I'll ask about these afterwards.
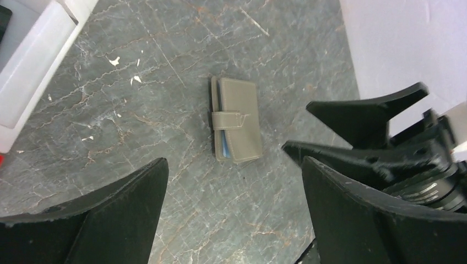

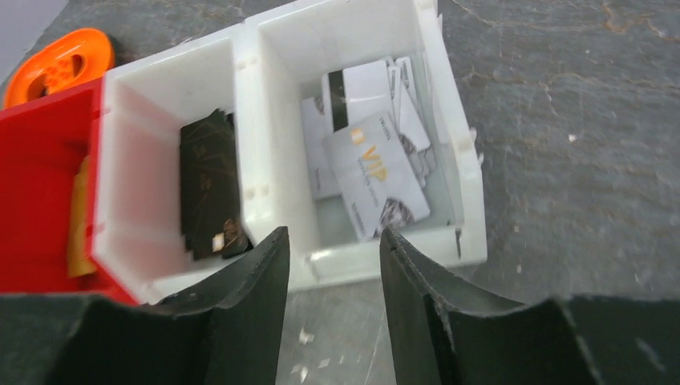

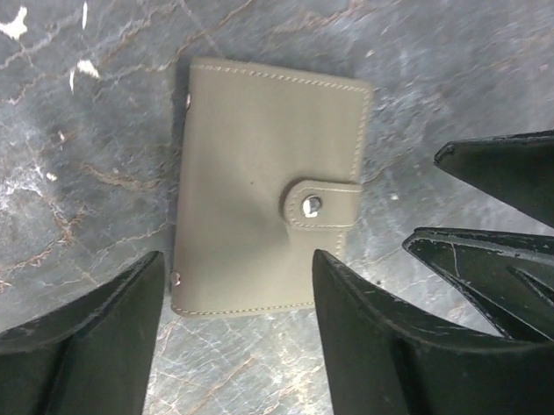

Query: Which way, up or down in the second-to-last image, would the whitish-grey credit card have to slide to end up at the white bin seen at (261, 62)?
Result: up
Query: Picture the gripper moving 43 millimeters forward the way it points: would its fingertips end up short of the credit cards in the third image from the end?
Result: yes
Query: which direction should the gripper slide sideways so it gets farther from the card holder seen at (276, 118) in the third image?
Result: left
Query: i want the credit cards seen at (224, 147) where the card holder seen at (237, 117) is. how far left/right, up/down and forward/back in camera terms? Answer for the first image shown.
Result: 15 millimeters right / 36 millimeters up / 6 millimeters forward
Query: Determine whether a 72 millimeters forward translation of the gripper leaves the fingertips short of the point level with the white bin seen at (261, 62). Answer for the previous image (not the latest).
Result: yes
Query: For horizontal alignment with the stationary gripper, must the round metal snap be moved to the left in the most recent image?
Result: yes
